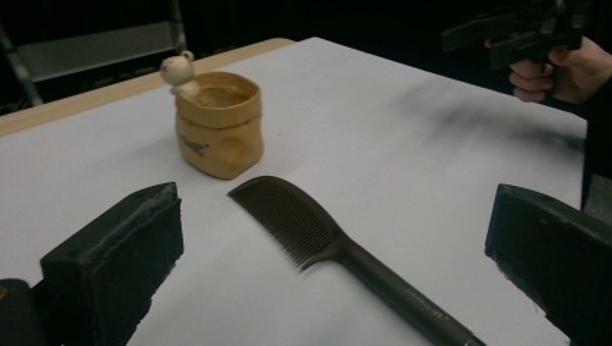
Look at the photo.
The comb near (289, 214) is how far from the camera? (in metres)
around 0.263 metres
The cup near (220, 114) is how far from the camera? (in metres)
around 0.251 metres
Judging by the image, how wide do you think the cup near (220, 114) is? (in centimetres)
around 7.6 centimetres
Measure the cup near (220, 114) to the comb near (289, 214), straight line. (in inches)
around 3.9 inches
